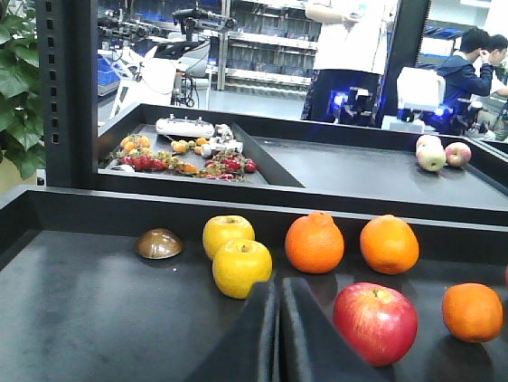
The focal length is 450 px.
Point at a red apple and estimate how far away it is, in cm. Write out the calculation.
Location: (458, 154)
Edges: (458, 142), (458, 167)
Span in pixels = 167 - 142 = 25 px
Actual span ≈ 7.8 cm
Depth = focal length × actual span / span in pixels = 450 × 7.8 / 25 = 140.4 cm
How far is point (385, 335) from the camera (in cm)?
49.0
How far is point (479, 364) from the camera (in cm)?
56.0
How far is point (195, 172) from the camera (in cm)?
107.4
